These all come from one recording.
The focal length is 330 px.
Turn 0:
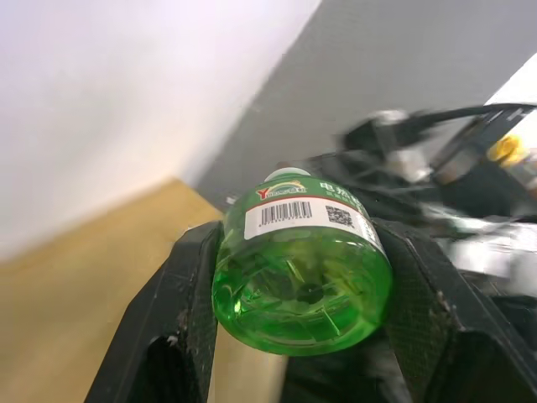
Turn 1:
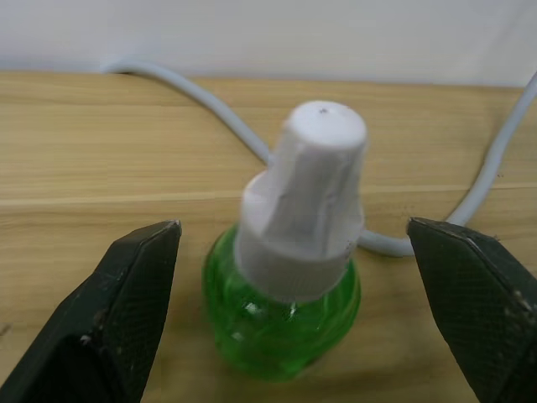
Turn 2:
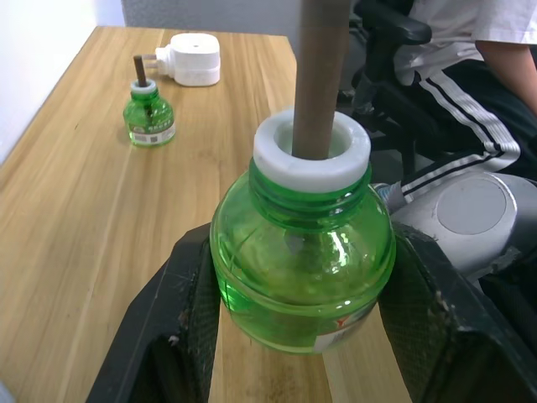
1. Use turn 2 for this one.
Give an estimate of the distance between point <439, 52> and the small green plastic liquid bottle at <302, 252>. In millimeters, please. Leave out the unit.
942
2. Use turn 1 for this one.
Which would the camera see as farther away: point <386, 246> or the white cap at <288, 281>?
point <386, 246>
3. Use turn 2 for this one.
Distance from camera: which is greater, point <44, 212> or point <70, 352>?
point <44, 212>
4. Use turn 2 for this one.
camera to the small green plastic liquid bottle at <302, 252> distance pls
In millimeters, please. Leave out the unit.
66
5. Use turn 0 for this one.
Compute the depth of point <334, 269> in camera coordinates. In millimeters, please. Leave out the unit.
76
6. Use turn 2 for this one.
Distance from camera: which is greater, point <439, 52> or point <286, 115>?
point <439, 52>
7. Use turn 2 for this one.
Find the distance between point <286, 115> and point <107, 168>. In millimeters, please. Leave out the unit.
225
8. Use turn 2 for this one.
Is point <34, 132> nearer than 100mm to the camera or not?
no
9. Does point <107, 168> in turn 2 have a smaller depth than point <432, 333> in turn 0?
no
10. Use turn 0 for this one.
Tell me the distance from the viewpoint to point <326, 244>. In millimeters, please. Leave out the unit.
72
